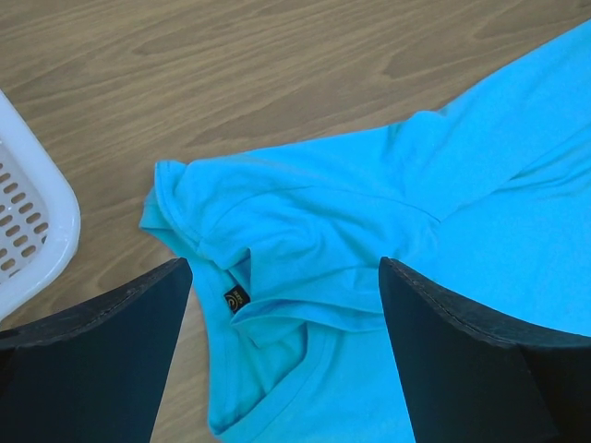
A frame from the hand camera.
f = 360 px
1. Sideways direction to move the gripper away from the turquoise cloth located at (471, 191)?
left
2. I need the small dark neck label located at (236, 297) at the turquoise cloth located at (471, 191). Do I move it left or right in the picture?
right
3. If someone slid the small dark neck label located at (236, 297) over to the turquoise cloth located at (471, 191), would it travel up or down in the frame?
up
